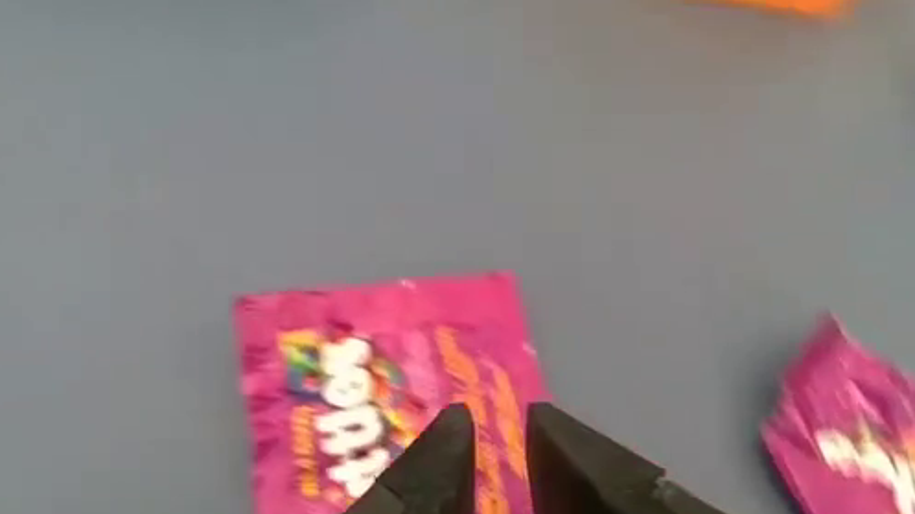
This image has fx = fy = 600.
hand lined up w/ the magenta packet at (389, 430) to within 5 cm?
Yes.

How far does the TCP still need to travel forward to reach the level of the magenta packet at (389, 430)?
The magenta packet at (389, 430): 2.5 cm.

